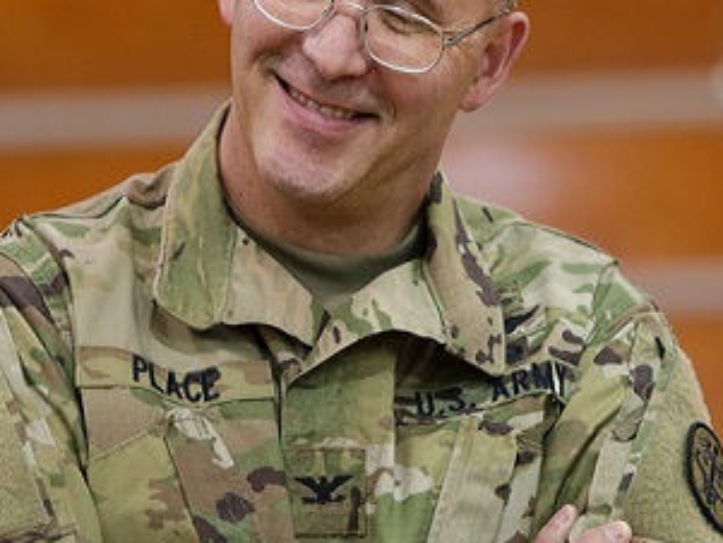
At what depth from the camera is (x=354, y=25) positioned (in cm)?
475

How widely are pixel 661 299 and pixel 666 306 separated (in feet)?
0.10

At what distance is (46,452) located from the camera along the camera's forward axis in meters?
4.53

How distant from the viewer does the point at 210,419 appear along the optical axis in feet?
15.4

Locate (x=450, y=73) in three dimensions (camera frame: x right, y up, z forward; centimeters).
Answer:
(10, 22, 490)

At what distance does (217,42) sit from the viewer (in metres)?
8.93

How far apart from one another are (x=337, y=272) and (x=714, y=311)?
4.33 meters

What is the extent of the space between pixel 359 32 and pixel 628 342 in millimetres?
506

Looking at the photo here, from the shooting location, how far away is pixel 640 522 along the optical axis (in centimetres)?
472

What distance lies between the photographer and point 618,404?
4.84m

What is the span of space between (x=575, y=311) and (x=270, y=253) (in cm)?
37

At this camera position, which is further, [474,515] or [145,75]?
[145,75]

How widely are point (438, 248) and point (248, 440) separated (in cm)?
43

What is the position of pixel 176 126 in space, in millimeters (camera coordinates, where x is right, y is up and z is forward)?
(-374, 294, 8896)

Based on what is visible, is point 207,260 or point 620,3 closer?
point 207,260

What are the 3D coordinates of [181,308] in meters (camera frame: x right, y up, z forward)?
(-0.20, -0.04, 4.77)

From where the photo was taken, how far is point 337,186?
4.76m

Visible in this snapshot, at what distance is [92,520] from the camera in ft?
14.9

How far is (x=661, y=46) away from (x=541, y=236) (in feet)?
13.0

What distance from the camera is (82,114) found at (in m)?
8.86

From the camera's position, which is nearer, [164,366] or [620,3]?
[164,366]
